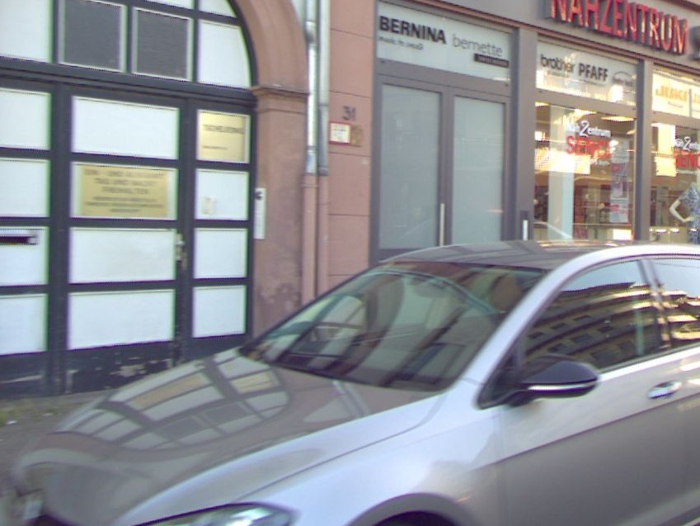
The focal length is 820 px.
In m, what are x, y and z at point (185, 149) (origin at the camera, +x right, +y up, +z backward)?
(-1.36, 0.92, -6.99)

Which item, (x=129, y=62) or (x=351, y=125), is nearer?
(x=129, y=62)

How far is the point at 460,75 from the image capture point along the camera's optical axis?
336 inches

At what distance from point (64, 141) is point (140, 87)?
75cm

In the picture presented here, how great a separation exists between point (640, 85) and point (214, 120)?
617 cm

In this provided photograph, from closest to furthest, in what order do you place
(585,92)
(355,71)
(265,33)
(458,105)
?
(265,33)
(355,71)
(458,105)
(585,92)

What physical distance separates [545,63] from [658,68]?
2362 millimetres

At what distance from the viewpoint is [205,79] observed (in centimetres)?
701

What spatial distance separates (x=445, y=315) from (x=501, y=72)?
5.32m

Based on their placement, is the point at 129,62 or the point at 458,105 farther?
the point at 458,105

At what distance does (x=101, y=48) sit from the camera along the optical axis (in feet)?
21.6

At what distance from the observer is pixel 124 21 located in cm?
667

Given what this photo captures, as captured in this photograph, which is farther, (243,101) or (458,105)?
(458,105)

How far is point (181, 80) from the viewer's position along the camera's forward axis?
271 inches

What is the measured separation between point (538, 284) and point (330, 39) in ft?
16.3

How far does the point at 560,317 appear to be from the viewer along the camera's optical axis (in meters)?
5.02

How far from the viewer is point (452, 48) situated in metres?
8.82

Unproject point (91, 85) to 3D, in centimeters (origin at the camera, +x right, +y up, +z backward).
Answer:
(-200, 134, -654)

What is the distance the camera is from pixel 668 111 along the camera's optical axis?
428 inches

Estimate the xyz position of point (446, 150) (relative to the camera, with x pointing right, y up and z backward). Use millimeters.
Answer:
(1019, 1134, -8484)

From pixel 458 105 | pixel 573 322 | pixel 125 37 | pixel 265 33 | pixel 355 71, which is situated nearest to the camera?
pixel 573 322

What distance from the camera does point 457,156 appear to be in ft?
28.6

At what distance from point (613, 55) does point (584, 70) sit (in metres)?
0.54
